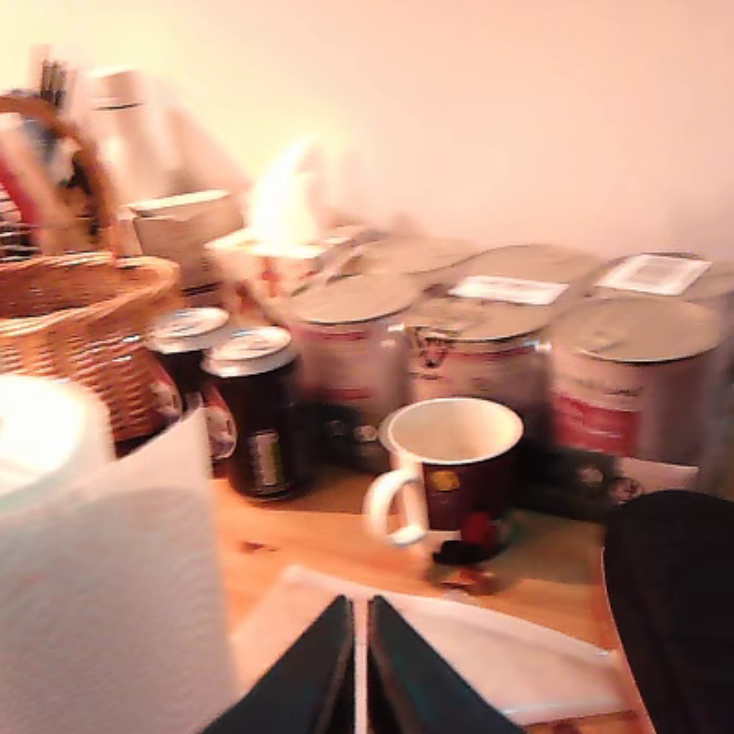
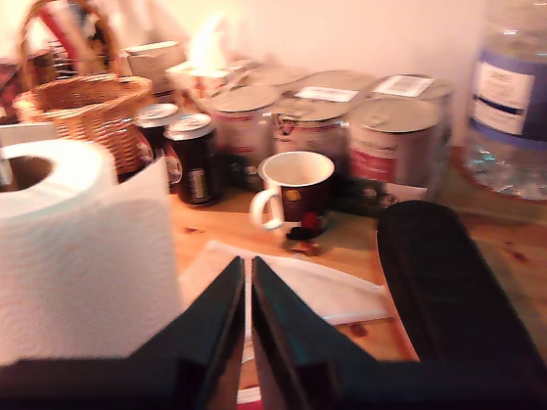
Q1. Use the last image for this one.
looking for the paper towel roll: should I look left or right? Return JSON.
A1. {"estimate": "left"}

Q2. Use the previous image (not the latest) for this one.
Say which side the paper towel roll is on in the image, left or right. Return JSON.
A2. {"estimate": "left"}

